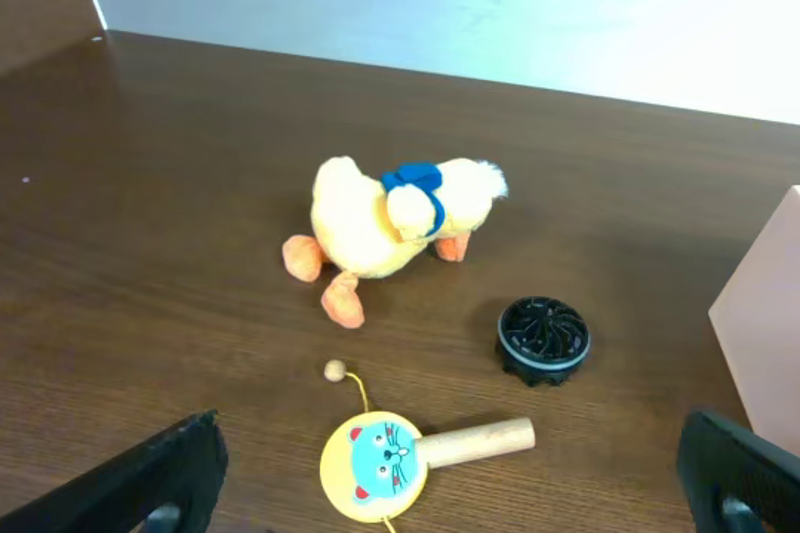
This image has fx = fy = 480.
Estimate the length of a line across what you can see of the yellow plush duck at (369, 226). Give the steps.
Real span ≈ 13.7 cm
Edges: (294, 275), (472, 160)
Span in pixels = sqrt((472 - 294)^2 + (275 - 160)^2) = 212 px
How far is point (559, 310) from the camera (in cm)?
28.3
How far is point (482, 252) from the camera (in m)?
0.351
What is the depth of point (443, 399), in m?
0.260
